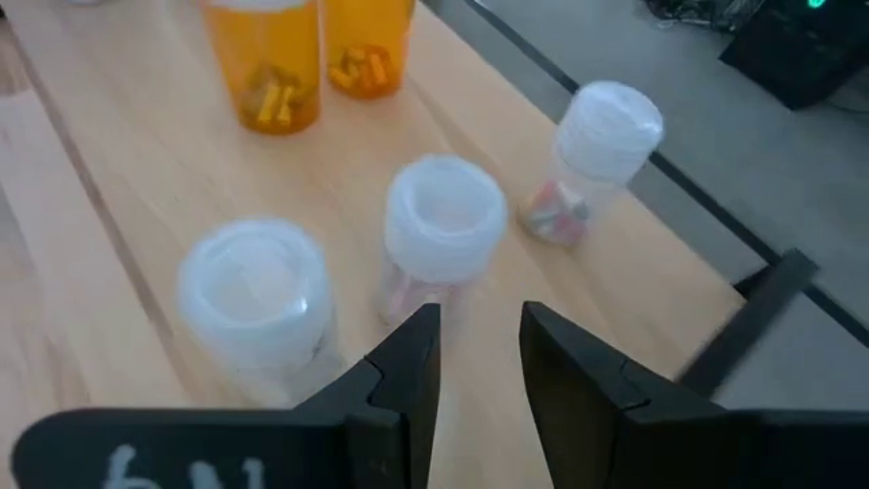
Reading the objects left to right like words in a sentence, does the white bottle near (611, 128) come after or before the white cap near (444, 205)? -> After.
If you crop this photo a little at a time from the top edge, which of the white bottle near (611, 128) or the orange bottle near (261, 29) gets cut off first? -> The orange bottle.
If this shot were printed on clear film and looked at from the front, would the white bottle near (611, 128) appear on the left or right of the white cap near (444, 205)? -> Right.
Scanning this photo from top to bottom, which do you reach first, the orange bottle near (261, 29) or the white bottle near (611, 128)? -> The orange bottle.
